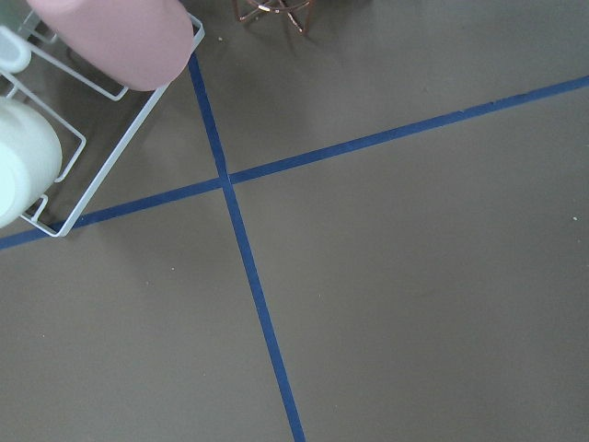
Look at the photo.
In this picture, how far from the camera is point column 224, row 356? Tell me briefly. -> Roughly 38.0 cm.
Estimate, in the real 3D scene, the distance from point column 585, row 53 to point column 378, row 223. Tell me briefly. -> Somewhere around 26.3 cm.
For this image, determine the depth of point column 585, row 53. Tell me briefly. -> Roughly 41.2 cm from the viewpoint.
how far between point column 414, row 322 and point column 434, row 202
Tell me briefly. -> Somewhere around 11.3 cm.
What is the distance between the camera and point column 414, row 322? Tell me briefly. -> The depth is 39.3 cm.
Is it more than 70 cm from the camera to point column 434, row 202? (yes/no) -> no
